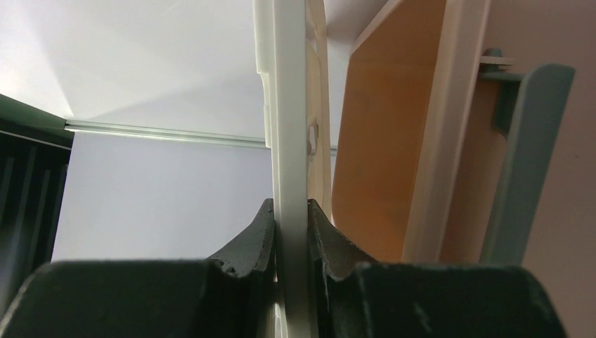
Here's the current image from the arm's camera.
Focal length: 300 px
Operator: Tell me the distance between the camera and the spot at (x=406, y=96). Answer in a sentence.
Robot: The estimated depth of the spot at (x=406, y=96) from the camera is 0.374 m.
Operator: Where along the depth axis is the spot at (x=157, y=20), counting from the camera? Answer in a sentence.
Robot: Along the camera's viewing axis, the spot at (x=157, y=20) is 0.347 m out.
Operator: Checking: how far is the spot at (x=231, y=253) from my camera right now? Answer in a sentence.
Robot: The spot at (x=231, y=253) lies at roughly 0.081 m from the camera.
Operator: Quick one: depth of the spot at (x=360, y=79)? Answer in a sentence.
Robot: The estimated depth of the spot at (x=360, y=79) from the camera is 0.373 m.
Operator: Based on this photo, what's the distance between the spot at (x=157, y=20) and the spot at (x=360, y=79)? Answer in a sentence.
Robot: The real-world distance between the spot at (x=157, y=20) and the spot at (x=360, y=79) is approximately 0.248 m.
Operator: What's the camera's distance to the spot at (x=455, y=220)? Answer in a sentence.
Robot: By my estimate, the spot at (x=455, y=220) is 0.118 m from the camera.
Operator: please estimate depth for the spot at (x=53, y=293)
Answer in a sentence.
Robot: The estimated depth of the spot at (x=53, y=293) from the camera is 0.032 m.
